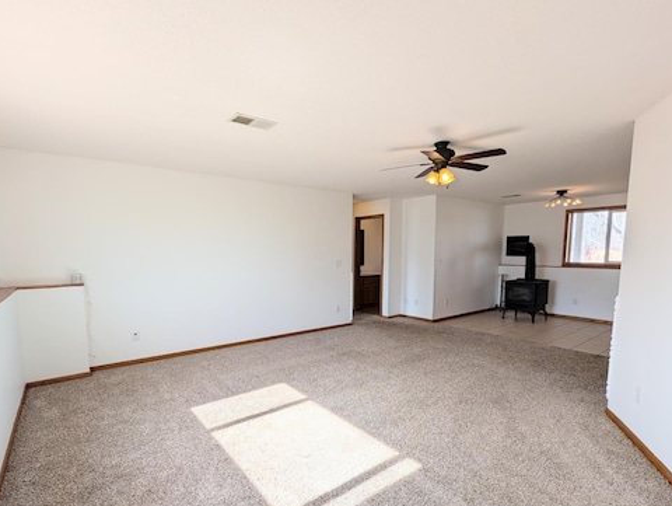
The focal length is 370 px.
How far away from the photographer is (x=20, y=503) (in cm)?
176

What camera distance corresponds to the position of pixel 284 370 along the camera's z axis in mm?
3964

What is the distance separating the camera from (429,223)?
22.8 feet

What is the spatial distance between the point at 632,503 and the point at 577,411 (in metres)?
1.21

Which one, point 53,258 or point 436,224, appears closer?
point 53,258

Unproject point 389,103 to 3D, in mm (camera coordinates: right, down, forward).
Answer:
(337, -966, 2545)

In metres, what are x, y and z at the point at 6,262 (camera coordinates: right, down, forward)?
(-3.19, 0.10, 3.34)

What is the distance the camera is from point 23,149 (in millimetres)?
3390

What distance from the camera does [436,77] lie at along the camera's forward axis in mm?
2212

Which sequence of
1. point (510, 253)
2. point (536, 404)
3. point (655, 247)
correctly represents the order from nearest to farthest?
point (655, 247)
point (536, 404)
point (510, 253)

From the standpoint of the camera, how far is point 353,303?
7.18 m

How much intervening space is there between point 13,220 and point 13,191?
0.28m

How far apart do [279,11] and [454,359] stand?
13.4ft

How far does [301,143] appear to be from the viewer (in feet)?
11.1

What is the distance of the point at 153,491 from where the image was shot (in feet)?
6.29

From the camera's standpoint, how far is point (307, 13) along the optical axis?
62.9 inches

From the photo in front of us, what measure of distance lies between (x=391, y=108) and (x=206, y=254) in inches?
118

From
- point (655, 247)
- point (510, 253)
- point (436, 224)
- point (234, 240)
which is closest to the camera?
point (655, 247)

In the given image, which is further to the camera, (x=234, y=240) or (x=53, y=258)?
(x=234, y=240)

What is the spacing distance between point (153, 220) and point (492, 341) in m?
4.84

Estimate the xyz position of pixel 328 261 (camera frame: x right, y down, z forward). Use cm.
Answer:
(-15, 16, 605)

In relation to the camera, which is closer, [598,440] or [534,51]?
[534,51]

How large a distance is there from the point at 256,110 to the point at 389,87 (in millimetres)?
901
